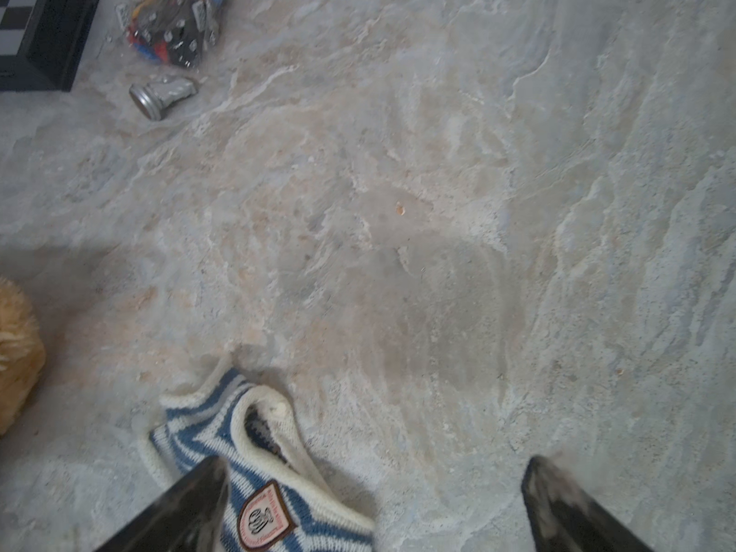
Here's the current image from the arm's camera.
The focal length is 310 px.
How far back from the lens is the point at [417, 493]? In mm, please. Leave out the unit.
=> 206
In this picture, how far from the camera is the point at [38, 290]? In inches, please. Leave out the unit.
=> 10.5
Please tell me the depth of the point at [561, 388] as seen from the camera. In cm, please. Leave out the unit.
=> 22.1
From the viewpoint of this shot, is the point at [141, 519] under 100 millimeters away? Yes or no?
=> yes
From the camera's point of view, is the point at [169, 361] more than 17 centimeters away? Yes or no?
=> yes
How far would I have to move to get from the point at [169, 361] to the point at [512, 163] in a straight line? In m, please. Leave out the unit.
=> 0.325
